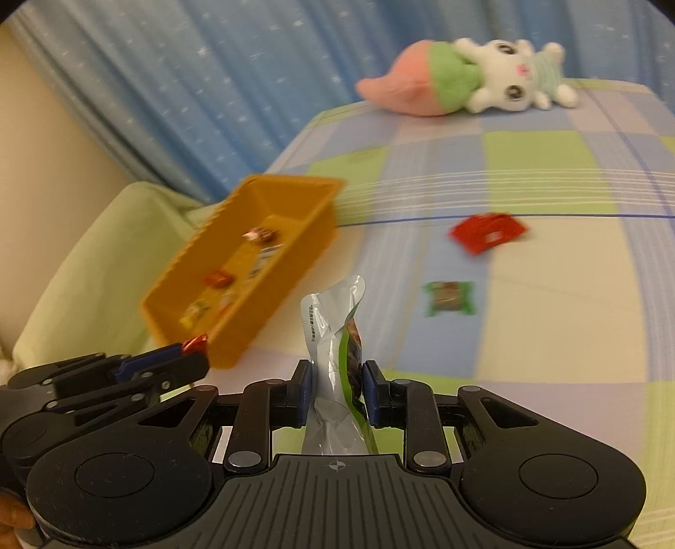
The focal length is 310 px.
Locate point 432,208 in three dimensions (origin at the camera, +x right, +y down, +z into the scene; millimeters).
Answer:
(110, -97, 343)

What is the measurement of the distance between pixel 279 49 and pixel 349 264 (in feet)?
2.19

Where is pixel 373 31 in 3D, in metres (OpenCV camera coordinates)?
(0.084, -0.598, 0.535)

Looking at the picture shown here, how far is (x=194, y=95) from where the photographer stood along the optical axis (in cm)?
85.8

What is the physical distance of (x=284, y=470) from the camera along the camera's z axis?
0.177 feet

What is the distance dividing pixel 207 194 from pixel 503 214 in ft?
4.13

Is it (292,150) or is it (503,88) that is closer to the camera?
(503,88)

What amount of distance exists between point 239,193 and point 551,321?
445 millimetres

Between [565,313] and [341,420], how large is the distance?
208 mm

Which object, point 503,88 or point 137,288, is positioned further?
point 137,288

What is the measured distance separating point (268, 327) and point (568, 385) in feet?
1.00

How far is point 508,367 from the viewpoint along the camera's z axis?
8.32 inches

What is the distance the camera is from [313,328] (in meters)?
0.14

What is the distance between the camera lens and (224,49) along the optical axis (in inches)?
25.47

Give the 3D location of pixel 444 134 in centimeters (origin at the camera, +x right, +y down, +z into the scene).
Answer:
(16.4, -24.0, 41.8)

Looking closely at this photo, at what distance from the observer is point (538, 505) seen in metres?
0.04

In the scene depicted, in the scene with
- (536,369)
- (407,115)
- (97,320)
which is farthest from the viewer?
(97,320)

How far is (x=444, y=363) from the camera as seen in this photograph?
238mm

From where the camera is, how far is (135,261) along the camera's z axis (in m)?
1.06

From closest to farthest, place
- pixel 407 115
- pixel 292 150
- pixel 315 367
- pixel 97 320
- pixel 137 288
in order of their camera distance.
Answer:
pixel 315 367, pixel 407 115, pixel 292 150, pixel 97 320, pixel 137 288

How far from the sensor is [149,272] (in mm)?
1114

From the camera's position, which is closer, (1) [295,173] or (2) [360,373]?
(2) [360,373]

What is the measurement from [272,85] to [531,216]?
78.2cm
